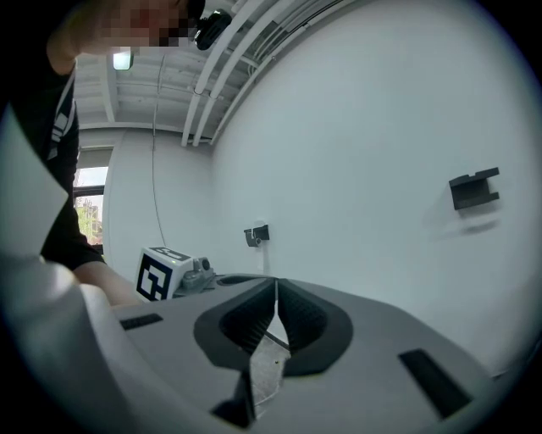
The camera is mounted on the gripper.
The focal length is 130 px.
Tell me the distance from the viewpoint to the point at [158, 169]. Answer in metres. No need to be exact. 1.35
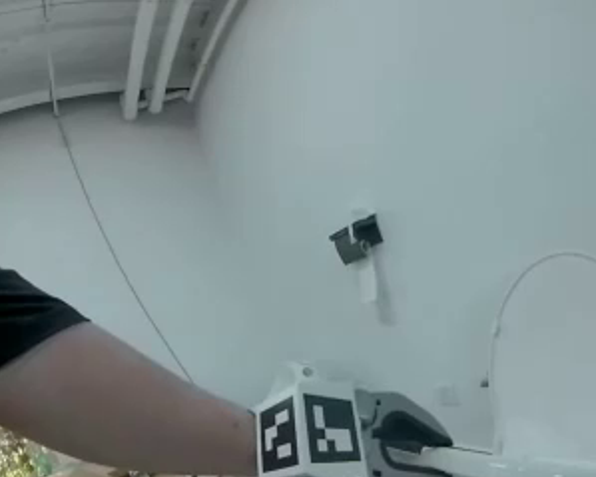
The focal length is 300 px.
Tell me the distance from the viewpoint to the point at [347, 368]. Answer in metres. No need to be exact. 1.40
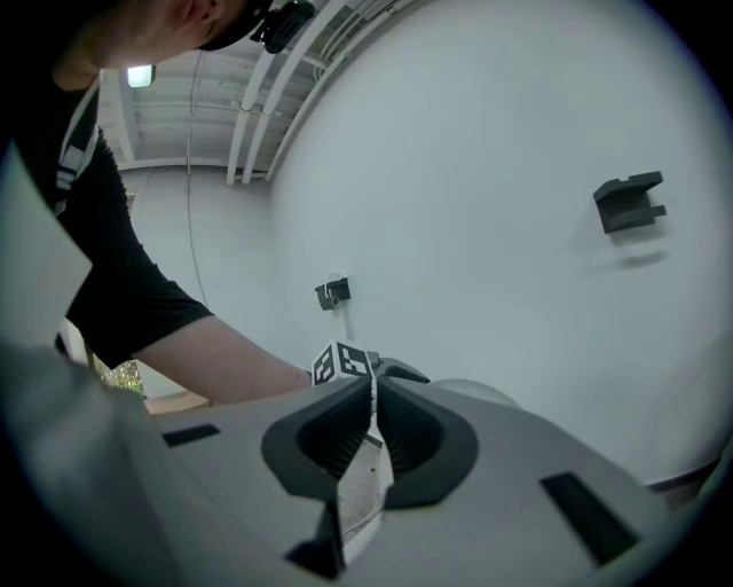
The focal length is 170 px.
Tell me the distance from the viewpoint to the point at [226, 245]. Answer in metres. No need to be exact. 1.38
